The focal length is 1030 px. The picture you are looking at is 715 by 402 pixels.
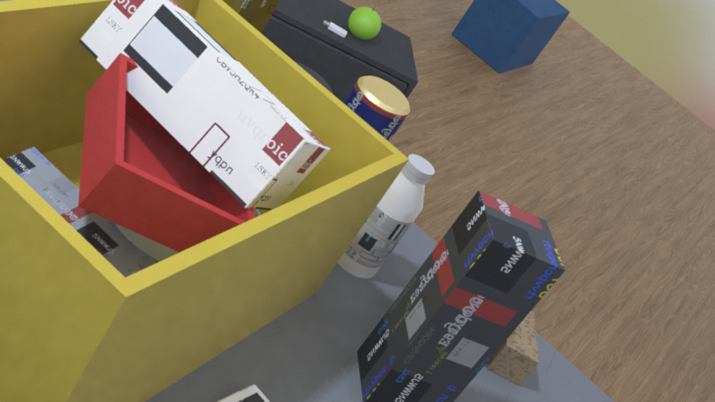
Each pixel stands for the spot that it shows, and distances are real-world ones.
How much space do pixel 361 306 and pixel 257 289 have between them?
22.4 cm

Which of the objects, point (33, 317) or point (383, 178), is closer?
point (33, 317)

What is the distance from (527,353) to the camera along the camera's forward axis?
3.359 ft

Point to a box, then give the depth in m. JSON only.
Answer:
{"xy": [460, 305], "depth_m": 0.832}

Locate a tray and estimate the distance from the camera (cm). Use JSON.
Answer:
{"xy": [155, 156], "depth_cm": 81.6}

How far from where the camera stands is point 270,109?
76.9 centimetres

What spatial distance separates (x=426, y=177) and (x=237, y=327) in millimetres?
261

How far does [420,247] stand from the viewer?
3.780ft

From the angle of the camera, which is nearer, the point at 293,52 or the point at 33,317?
the point at 33,317

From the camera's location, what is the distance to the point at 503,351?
3.347ft

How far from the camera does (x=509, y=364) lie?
40.47 inches

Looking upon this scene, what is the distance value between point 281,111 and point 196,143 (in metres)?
0.070

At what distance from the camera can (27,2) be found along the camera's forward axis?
0.766m

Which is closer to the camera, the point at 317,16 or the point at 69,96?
the point at 69,96

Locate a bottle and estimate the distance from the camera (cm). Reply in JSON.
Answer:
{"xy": [389, 220], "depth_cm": 100.2}

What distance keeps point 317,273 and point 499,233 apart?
0.644 feet

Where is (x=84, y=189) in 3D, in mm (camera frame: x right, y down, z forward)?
(-191, -8, 722)

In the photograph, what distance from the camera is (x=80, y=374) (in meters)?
0.609

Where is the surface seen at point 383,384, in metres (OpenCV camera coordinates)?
(0.022, 0.157, 0.877)

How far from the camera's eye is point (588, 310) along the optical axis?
9.428ft
